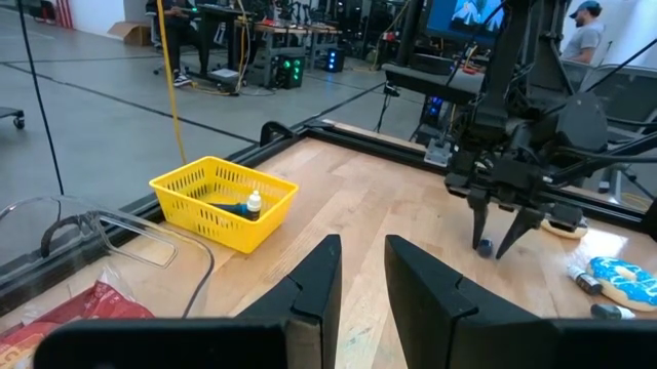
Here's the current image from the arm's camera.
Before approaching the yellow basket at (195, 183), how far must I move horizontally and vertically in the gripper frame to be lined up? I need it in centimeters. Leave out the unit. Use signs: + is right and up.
-20.2, -9.8
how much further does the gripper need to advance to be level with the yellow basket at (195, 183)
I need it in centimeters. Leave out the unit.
34.2
